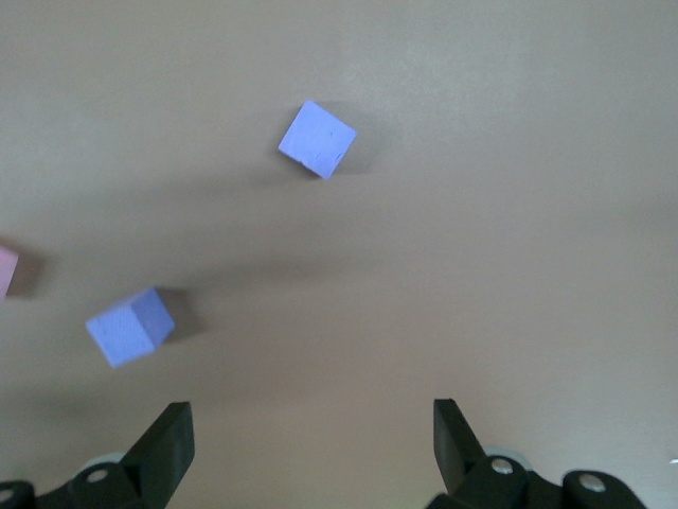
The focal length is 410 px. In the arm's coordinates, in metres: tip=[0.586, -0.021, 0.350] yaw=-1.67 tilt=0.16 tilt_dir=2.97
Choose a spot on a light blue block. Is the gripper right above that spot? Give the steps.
Light blue block: at (316, 140)
Going straight down, the gripper lands at: (333, 227)
Error right in the picture ≈ -0.015 m
Error up in the picture ≈ 0.102 m
Picture right, in the arm's axes = (cos(yaw), sin(yaw)) = (cos(-1.67), sin(-1.67)) = (-0.099, -0.995)
Picture up, in the arm's axes = (-sin(yaw), cos(yaw)) = (0.995, -0.099)
Move = error right × picture right + error up × picture up = -0.015 × (-0.099, -0.995) + 0.102 × (0.995, -0.099) = (0.103, 0.005) m
Target = tip + move = (0.586, -0.021) + (0.103, 0.005) = (0.689, -0.016) m
Length of the move = √(0.103² + 0.005²) = 0.103 m
Lined up (within 0.02 m)? 0.103 ≥ 0.02, so no
